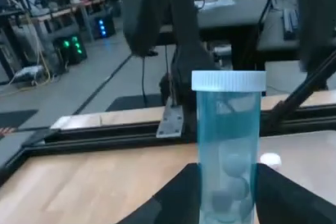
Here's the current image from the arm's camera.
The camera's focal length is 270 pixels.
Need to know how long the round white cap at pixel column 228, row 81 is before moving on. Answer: Around 25 mm.
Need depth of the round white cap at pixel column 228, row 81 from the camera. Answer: Around 87 mm.
